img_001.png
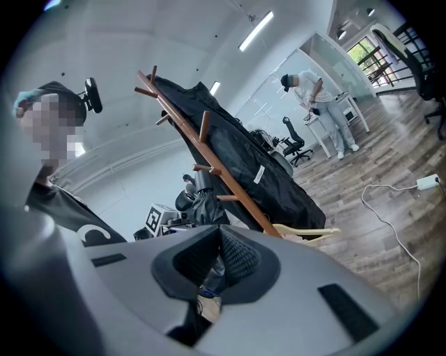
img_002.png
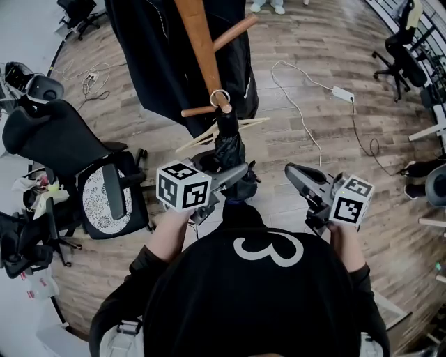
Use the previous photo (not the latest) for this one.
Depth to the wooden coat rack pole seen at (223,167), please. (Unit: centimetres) It's 31.0 centimetres away.
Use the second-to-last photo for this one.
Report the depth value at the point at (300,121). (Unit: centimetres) 240.7 centimetres or so.
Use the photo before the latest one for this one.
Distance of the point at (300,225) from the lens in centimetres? Close to 29.4 centimetres.
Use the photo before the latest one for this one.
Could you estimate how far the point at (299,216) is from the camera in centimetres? Maybe 28.0 centimetres.
